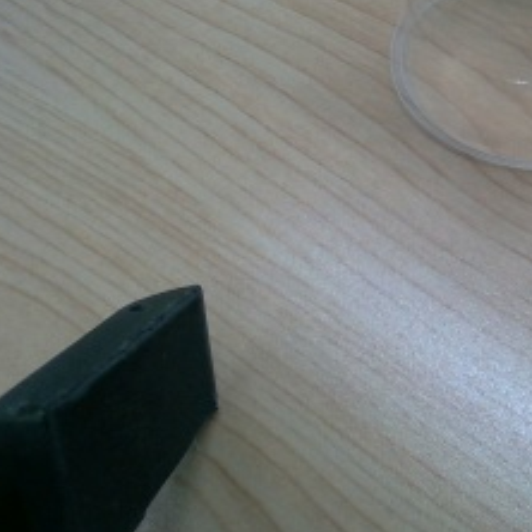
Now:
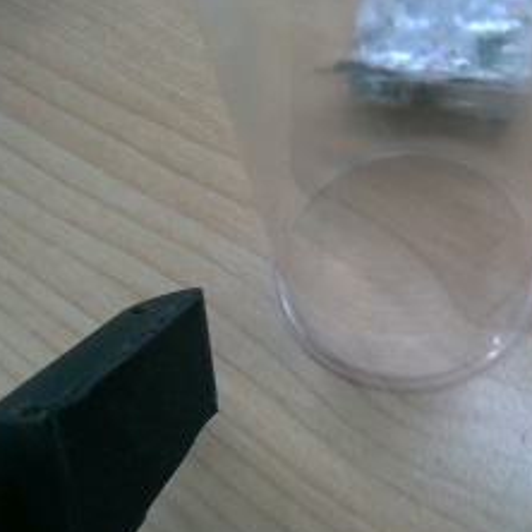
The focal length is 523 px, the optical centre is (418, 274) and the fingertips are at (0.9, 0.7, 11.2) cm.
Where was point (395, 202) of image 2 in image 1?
[512, 18]
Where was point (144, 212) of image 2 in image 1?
[261, 7]
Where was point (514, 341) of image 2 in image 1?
out of view
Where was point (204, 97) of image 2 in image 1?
out of view
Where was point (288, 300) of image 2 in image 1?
[408, 88]
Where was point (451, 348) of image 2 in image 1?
out of view
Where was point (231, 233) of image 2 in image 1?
[346, 32]
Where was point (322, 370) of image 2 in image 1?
[439, 147]
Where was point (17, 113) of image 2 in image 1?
out of view
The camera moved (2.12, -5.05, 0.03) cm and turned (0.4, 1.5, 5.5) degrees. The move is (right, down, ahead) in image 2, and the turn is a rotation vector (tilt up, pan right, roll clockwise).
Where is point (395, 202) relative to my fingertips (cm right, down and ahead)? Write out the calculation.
Same point in image 1: (512, 18)
Lens distortion: small
Without the rotation = (512, 18) rotated by (-0.4, -1.5, -5.5) degrees = (473, 16)
Parallax in y = 16 - 202 = -186 px
Pixels from centre = 16 - 274 = -258 px
Depth = (focal length × move down - pixels from centre × move ahead) / parallax = (523 × (-5.05) - (-258) × 0.03) / (-186) = (-2641.15 - (-7.74)) / (-186) = -2633.41 / (-186) = 14.2 cm
Right of the camera = (x - centre x) × depth / focal length = (395 - 418) × 14.2 / 523 = -0.6 cm
Down from the camera = (y - centre y) × depth / focal length = (202 - 274) × 14.2 / 523 = -2.0 cm
Offset = (right, down, depth) - fingertips = (-0.6, -2.0, 14.2) - (0.9, 0.7, 11.2) = (-1.5, -2.7, 3.0) cm
If I closed now, would that point be between the fingertips? no
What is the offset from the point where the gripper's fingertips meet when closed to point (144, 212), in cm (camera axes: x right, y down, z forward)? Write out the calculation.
Same point in image 1: (261, 7)
Lens distortion: small
Without the rotation = (261, 7) rotated by (-0.4, -1.5, -5.5) degrees = (222, 26)
Parallax in y = 26 - 212 = -186 px
Pixels from centre = 26 - 274 = -248 px
Depth = (focal length × move down - pixels from centre × move ahead) / parallax = (523 × (-5.05) - (-248) × 0.03) / (-186) = (-2641.15 - (-7.44)) / (-186) = -2633.71 / (-186) = 14.2 cm
Right of the camera = (x - centre x) × depth / focal length = (144 - 418) × 14.2 / 523 = -7.4 cm
Down from the camera = (y - centre y) × depth / focal length = (212 - 274) × 14.2 / 523 = -1.7 cm
Offset = (right, down, depth) - fingertips = (-7.4, -1.7, 14.2) - (0.9, 0.7, 11.2) = (-8.3, -2.4, 3.0) cm
If I closed now, would that point be between the fingertips? no
